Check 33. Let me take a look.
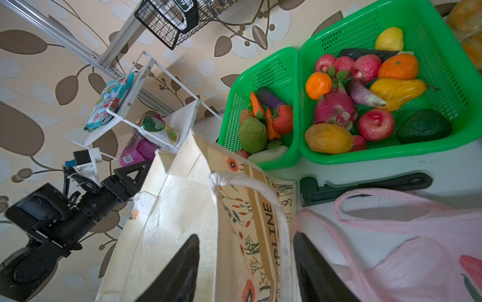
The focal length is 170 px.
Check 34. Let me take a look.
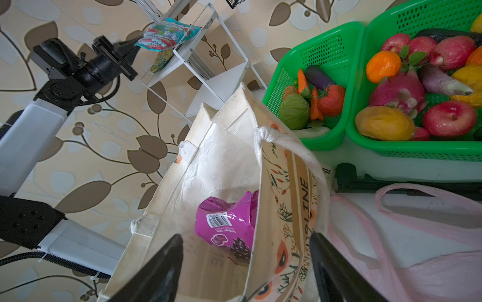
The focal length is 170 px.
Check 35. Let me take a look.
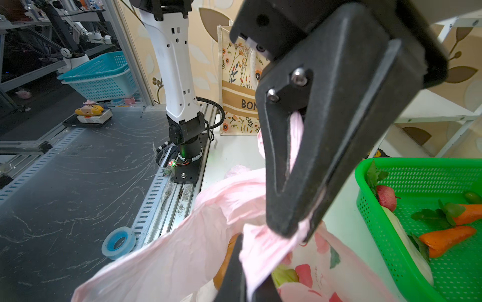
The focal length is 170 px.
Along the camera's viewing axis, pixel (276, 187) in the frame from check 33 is 0.434 meters out.
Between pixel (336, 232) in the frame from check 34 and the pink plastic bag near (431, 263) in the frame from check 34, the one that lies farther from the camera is pixel (336, 232) in the frame from check 34.
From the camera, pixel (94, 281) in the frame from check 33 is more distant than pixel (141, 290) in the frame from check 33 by 0.312 meters.
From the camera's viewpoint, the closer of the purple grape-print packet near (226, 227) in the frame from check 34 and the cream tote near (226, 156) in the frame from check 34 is the purple grape-print packet.
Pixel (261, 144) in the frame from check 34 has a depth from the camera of 0.164 meters.
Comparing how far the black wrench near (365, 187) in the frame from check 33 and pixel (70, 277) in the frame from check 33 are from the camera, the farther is pixel (70, 277) in the frame from check 33.
